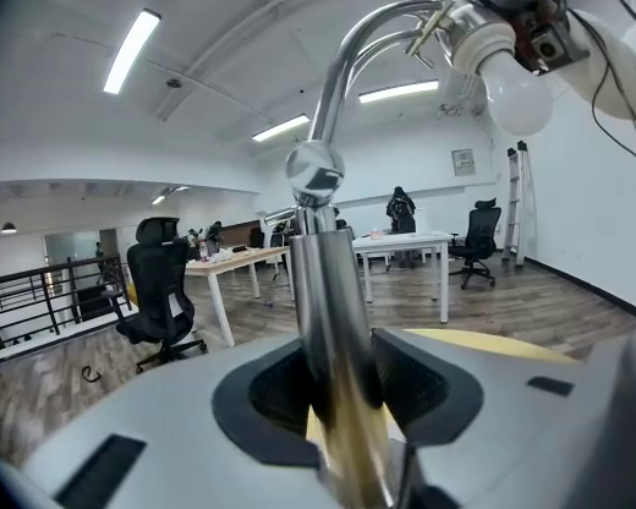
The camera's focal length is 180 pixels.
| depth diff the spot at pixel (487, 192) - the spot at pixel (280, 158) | -5.8 feet |
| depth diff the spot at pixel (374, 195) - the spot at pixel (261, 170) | -3.6 feet |
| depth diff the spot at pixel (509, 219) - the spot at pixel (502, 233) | -1.5 feet |
